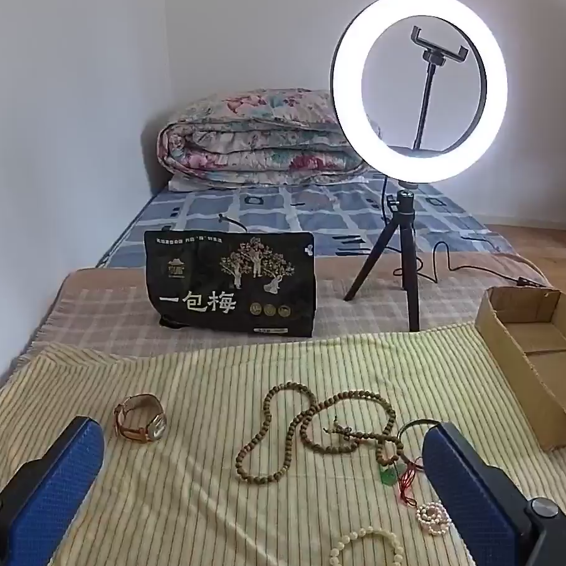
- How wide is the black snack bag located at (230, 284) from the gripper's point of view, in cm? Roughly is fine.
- ~14 centimeters
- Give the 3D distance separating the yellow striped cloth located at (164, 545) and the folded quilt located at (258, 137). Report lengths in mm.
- ~1169 millimeters
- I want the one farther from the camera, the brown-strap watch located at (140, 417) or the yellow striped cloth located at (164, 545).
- the brown-strap watch
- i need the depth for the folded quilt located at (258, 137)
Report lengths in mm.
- ~1163 millimeters
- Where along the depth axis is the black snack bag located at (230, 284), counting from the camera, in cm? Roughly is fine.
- ~52 centimeters
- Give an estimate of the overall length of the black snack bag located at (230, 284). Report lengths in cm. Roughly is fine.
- ~24 centimeters
